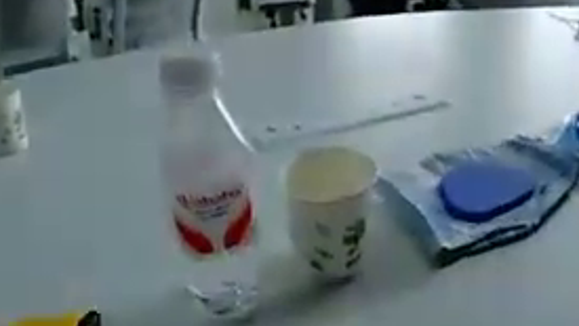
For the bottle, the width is 1.9 inches.
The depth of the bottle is 8.9 inches.
